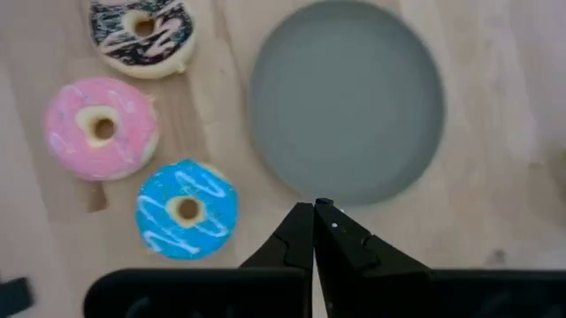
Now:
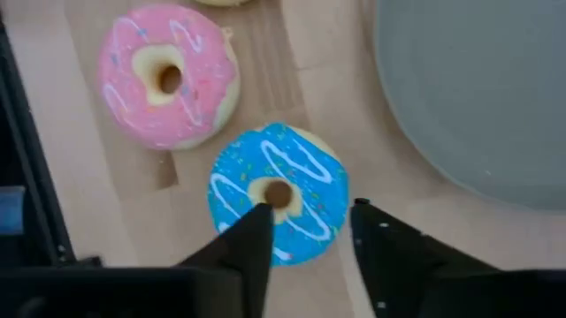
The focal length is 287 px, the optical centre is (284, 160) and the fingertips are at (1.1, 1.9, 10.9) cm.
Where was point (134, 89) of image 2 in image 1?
[76, 136]
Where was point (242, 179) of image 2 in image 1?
[162, 198]
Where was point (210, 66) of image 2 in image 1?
[138, 121]
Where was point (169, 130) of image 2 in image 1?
[104, 165]
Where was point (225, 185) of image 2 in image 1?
[149, 203]
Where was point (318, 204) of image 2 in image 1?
[216, 212]
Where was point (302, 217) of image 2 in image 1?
[206, 222]
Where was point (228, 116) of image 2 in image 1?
[151, 155]
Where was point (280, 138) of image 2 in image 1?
[189, 169]
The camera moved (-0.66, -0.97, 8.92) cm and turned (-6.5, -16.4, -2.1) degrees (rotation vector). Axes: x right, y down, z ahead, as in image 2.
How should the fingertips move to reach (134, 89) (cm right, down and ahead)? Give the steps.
In image 1: (76, 136)
Lens distortion: small
Without the rotation = (76, 136) rotated by (6.5, 16.4, 2.1) degrees = (181, 103)
Parallax in x = 181 - 134 = 47 px
Pixels from centre = 181 - 284 = -103 px
Depth = (focal length * move right - pixels from centre * move ahead) / parallax = (287 * (-0.66) - (-103) * 8.92) / 47 = (-189.42 - (-918.76)) / 47 = 729.34 / 47 = 15.5 cm
Right of the camera = (x - centre x) * depth / focal length = (134 - 284) * 15.5 / 287 = -8.1 cm
Down from the camera = (y - centre y) * depth / focal length = (89 - 160) * 15.5 / 287 = -3.8 cm
Offset = (right, down, depth) - fingertips = (-8.1, -3.8, 15.5) - (1.1, 1.9, 10.9) = (-9.2, -5.7, 4.6) cm
Between the fingers? no
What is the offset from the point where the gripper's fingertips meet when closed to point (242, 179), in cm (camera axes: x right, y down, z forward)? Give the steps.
In image 1: (162, 198)
Lens distortion: small
Without the rotation = (162, 198) rotated by (6.5, 16.4, 2.1) degrees = (251, 161)
Parallax in y = 161 - 179 = -18 px
Pixels from centre = 161 - 160 = 1 px
Depth = (focal length * move down - pixels from centre * move ahead) / parallax = (287 * (-0.97) - 1 * 8.92) / (-18) = (-278.39 - 8.92) / (-18) = -287.31 / (-18) = 16.0 cm
Right of the camera = (x - centre x) * depth / focal length = (242 - 284) * 16.0 / 287 = -2.3 cm
Down from the camera = (y - centre y) * depth / focal length = (179 - 160) * 16.0 / 287 = 1.1 cm
Offset = (right, down, depth) - fingertips = (-2.3, 1.1, 16.0) - (1.1, 1.9, 10.9) = (-3.4, -0.8, 5.1) cm
Between the fingers? no
